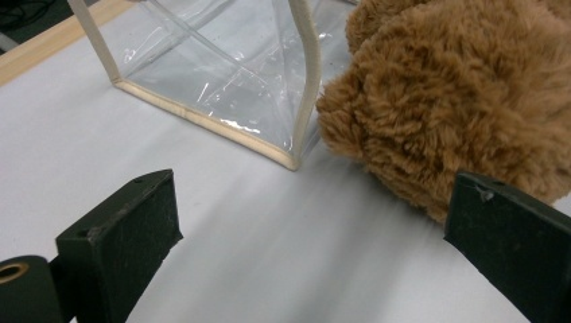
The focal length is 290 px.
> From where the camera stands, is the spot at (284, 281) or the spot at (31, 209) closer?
I'd say the spot at (284, 281).
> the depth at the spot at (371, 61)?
About 0.159 m.
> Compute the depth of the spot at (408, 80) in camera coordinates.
Somewhere near 0.137 m.
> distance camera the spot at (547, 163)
The camera is 0.121 m from the spot at (547, 163).
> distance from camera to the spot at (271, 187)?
0.221 m, roughly.
